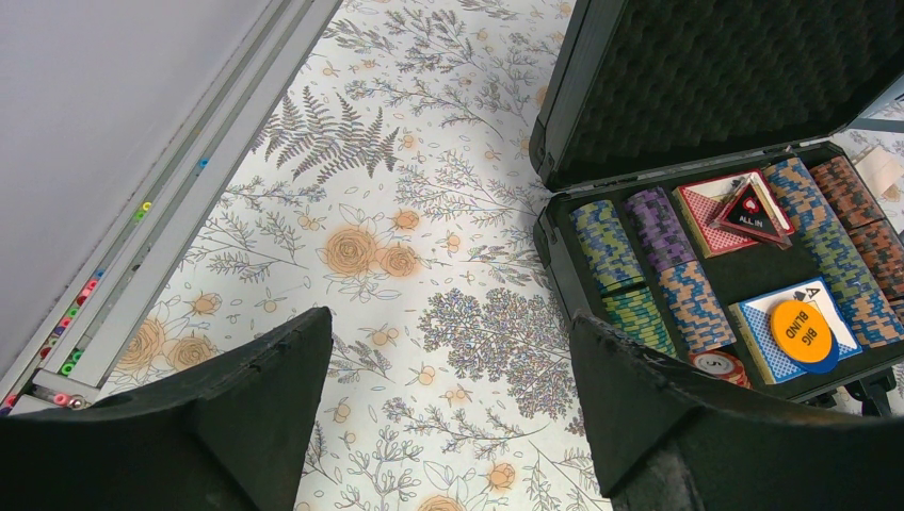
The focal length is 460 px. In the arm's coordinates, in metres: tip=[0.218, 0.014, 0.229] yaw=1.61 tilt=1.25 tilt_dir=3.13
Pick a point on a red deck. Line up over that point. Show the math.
Red deck: at (704, 224)
Spot straight below the gripper: (403, 387)
Offset right in the picture ≈ 0.240 m
Offset up in the picture ≈ 0.131 m
Picture right, in the arm's axes = (cos(yaw), sin(yaw)) = (cos(1.61), sin(1.61)) = (-0.039, 0.999)
Picture up, in the arm's axes = (-sin(yaw), cos(yaw)) = (-0.999, -0.039)
Move = offset right × picture right + offset up × picture up = 0.240 × (-0.039, 0.999) + 0.131 × (-0.999, -0.039) = (-0.140, 0.235) m
Target = tip + move = (0.218, 0.014) + (-0.140, 0.235) = (0.078, 0.249) m
Length of the move = √((-0.140)² + 0.235²) = 0.274 m
Lined up to begin with (within 0.02 m)? 0.274 ≥ 0.02, so no
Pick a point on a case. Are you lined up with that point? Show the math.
Case: at (554, 250)
Spot straight below the gripper: (403, 387)
Offset right in the picture ≈ 0.116 m
Offset up in the picture ≈ 0.107 m
Picture right, in the arm's axes = (cos(yaw), sin(yaw)) = (cos(1.61), sin(1.61)) = (-0.039, 0.999)
Picture up, in the arm's axes = (-sin(yaw), cos(yaw)) = (-0.999, -0.039)
Move = offset right × picture right + offset up × picture up = 0.116 × (-0.039, 0.999) + 0.107 × (-0.999, -0.039) = (-0.111, 0.112) m
Target = tip + move = (0.218, 0.014) + (-0.111, 0.112) = (0.107, 0.126) m
Length of the move = √((-0.111)² + 0.112²) = 0.158 m
Lined up (within 0.02 m)? 0.158 ≥ 0.02, so no
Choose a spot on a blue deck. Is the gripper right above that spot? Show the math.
Blue deck: at (770, 341)
Spot straight below the gripper: (403, 387)
Offset right in the picture ≈ 0.276 m
Offset up in the picture ≈ 0.033 m
Picture right, in the arm's axes = (cos(yaw), sin(yaw)) = (cos(1.61), sin(1.61)) = (-0.039, 0.999)
Picture up, in the arm's axes = (-sin(yaw), cos(yaw)) = (-0.999, -0.039)
Move = offset right × picture right + offset up × picture up = 0.276 × (-0.039, 0.999) + 0.033 × (-0.999, -0.039) = (-0.044, 0.274) m
Target = tip + move = (0.218, 0.014) + (-0.044, 0.274) = (0.174, 0.288) m
Length of the move = √((-0.044)² + 0.274²) = 0.278 m
Lined up (within 0.02 m)? 0.278 ≥ 0.02, so no
